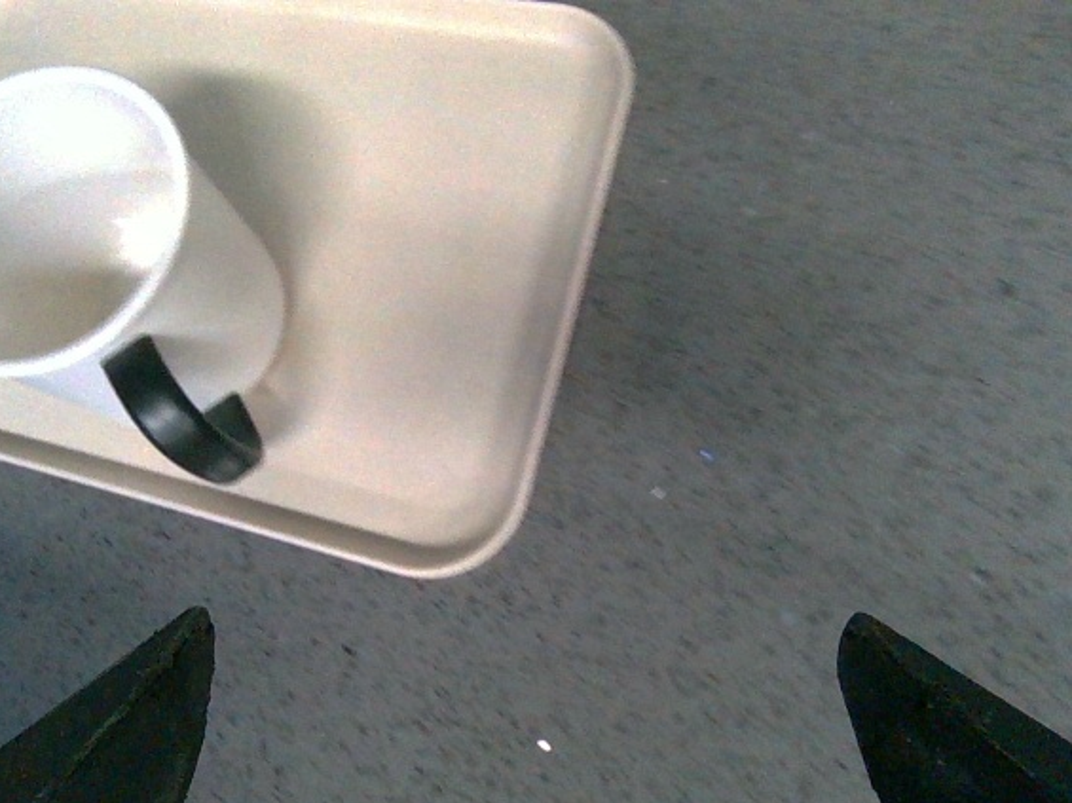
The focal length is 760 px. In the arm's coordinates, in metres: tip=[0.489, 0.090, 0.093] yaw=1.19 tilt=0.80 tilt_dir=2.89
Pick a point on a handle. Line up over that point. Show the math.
Handle: at (213, 445)
Where the gripper would land: (546, 655)
Offset right in the picture ≈ -0.080 m
Offset up in the picture ≈ 0.049 m
Picture right, in the arm's axes = (cos(yaw), sin(yaw)) = (cos(1.19), sin(1.19)) = (0.372, 0.928)
Picture up, in the arm's axes = (-sin(yaw), cos(yaw)) = (-0.928, 0.372)
Move = offset right × picture right + offset up × picture up = -0.080 × (0.372, 0.928) + 0.049 × (-0.928, 0.372) = (-0.075, -0.056) m
New position = tip + move = (0.489, 0.090) + (-0.075, -0.056) = (0.414, 0.034) m
Length of the move = √((-0.075)² + (-0.056)²) = 0.094 m
Lined up already (within 0.02 m)? 0.094 ≥ 0.02, so no
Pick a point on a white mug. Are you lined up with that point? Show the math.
White mug: at (150, 321)
Where the gripper would land: (546, 655)
Offset right in the picture ≈ -0.097 m
Offset up in the picture ≈ 0.080 m
Picture right, in the arm's axes = (cos(yaw), sin(yaw)) = (cos(1.19), sin(1.19)) = (0.372, 0.928)
Picture up, in the arm's axes = (-sin(yaw), cos(yaw)) = (-0.928, 0.372)
Move = offset right × picture right + offset up × picture up = -0.097 × (0.372, 0.928) + 0.080 × (-0.928, 0.372) = (-0.110, -0.060) m
New position = tip + move = (0.489, 0.090) + (-0.110, -0.060) = (0.379, 0.030) m
Length of the move = √((-0.110)² + (-0.060)²) = 0.125 m
Lined up (within 0.02 m)? 0.125 ≥ 0.02, so no
